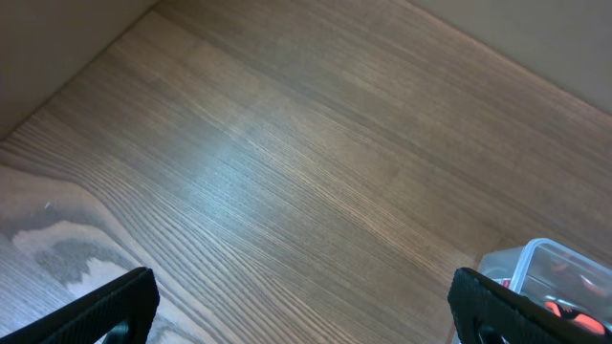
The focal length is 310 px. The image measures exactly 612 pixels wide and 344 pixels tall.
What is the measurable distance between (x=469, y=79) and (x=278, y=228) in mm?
382

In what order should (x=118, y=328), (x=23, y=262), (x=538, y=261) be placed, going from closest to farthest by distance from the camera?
(x=118, y=328) → (x=23, y=262) → (x=538, y=261)

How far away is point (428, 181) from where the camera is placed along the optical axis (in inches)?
17.26

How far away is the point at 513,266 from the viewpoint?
32.3cm

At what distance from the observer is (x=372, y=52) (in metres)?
0.501

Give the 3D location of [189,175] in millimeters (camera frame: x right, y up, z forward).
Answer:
(-158, -3, 418)

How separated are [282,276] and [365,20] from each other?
42.8 centimetres

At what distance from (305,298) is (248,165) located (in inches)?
7.41

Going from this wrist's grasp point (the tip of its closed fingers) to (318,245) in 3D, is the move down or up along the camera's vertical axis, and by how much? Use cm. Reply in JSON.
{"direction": "down", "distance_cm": 6.0}

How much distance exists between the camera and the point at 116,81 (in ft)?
1.490

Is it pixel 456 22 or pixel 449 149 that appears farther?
pixel 456 22

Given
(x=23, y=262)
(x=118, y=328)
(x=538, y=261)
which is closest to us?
(x=118, y=328)

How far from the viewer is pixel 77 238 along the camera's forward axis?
1.260 ft

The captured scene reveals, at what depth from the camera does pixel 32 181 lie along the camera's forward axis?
15.81 inches

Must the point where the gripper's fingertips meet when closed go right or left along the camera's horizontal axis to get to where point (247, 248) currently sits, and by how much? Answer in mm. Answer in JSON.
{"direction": "left", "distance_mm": 75}

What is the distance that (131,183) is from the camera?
0.409 m

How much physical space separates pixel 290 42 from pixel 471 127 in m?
0.312

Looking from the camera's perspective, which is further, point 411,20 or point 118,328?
point 411,20

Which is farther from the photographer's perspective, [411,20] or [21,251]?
[411,20]

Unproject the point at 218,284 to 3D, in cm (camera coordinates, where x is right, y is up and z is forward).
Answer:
(-10.9, -13.7, 37.9)

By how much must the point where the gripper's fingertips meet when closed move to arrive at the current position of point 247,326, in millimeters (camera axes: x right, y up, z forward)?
(-70, -149, 272)

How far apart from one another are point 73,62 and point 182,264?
33.0 cm

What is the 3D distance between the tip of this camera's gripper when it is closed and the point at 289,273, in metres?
0.308

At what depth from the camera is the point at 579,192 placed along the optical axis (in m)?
0.448

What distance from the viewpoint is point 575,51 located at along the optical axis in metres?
0.451

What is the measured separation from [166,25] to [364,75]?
1.065 ft

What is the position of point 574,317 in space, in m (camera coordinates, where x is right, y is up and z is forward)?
(0.333, -0.181, 0.383)
